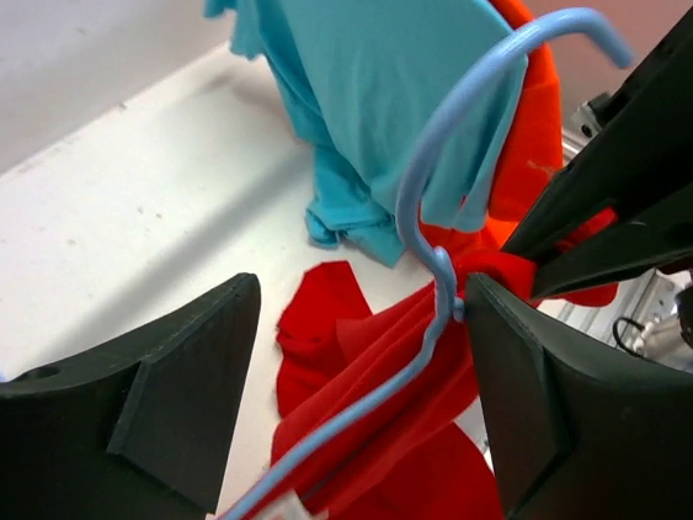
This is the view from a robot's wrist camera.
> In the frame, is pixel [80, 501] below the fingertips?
Yes.
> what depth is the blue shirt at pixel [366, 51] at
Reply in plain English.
20.0 in or so.
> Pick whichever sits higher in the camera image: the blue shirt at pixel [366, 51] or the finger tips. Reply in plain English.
In the camera image, the blue shirt at pixel [366, 51] appears higher than the finger tips.
